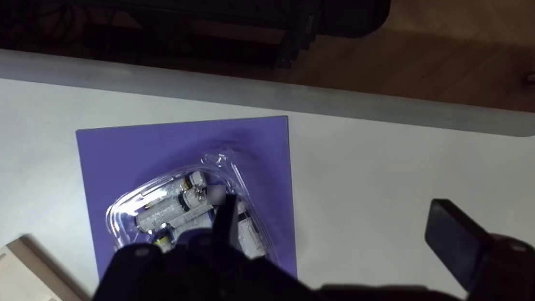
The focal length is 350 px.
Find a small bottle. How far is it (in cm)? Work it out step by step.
Position in the image: (151, 220)
Opposite edges: (138, 227), (203, 192)
Apparent size = √((203 - 138)² + (227 - 192)²) = 74 px
Physical size ≈ 9.2 cm
Distance from the camera = focal length × physical size / apparent size = 350 × 9.2 / 74 = 43.5 cm
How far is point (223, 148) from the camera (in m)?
0.45
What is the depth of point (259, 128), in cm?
44.8
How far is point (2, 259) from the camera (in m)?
0.45
